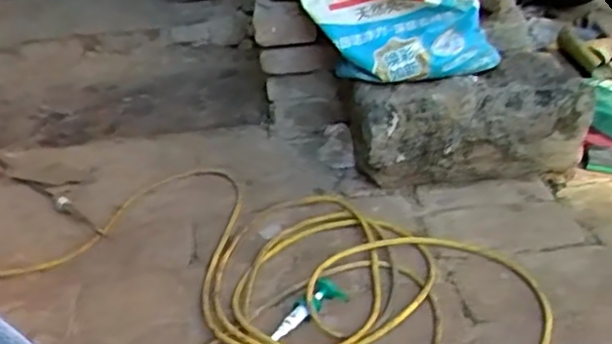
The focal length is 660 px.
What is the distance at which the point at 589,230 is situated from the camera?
1.012 metres

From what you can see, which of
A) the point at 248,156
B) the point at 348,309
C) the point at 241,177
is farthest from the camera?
the point at 248,156

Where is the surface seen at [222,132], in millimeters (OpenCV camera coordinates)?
(-172, -83, 1361)

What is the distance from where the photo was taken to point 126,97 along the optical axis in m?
1.507

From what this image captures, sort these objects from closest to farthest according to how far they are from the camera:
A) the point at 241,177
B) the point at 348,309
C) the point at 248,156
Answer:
the point at 348,309
the point at 241,177
the point at 248,156

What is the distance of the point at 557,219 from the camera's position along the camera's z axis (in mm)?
1037

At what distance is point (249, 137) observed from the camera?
1341mm

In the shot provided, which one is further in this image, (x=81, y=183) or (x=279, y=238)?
(x=81, y=183)

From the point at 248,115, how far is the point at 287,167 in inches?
7.52

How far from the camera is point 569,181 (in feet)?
3.632

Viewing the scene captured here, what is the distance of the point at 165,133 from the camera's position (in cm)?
137.3

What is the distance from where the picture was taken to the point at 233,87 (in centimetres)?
149.6

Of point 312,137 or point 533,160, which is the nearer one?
point 533,160

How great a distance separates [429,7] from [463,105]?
0.163 meters

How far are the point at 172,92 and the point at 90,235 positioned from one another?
52.3 centimetres

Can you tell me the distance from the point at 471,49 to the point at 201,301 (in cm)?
56.9

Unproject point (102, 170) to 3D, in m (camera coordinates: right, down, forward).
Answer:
(-0.404, -0.004, 1.310)

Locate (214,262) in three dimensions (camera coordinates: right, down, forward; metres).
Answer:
(-0.140, 0.139, 1.010)

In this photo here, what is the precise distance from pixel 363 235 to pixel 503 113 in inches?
11.57

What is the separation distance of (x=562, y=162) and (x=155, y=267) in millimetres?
685

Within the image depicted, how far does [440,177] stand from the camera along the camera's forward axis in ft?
3.663

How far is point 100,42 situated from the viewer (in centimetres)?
164.5

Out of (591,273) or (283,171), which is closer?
(591,273)
